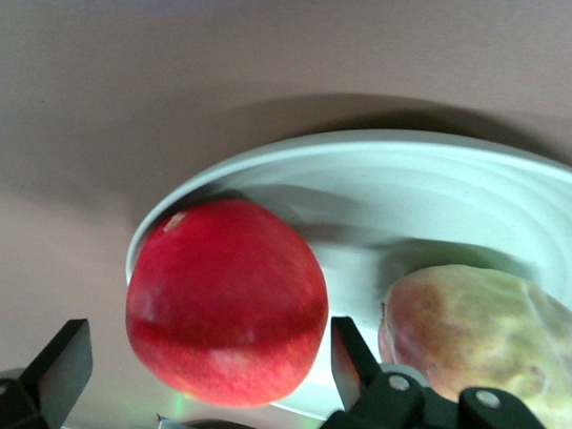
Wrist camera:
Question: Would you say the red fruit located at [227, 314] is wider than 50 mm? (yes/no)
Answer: Yes.

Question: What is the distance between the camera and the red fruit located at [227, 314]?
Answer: 5.1 in.

